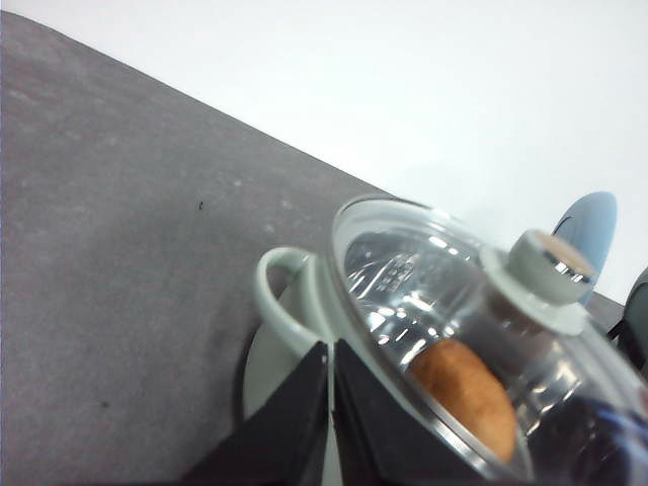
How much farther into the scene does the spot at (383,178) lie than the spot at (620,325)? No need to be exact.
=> 145 millimetres.
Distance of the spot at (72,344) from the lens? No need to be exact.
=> 294 millimetres.
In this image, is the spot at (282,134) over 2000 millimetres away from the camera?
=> No.
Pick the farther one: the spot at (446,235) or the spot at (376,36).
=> The spot at (376,36).
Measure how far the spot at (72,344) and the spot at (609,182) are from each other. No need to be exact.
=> 867 millimetres.
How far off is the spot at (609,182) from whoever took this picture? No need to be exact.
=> 833 millimetres.
